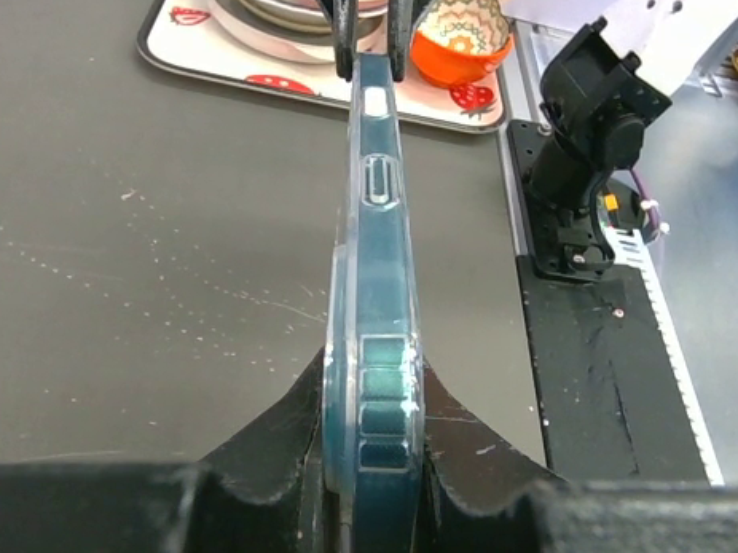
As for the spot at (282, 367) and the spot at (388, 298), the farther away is the spot at (282, 367).
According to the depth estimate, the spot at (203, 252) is 45.0 centimetres from the camera.
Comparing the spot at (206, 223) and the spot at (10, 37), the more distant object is the spot at (10, 37).
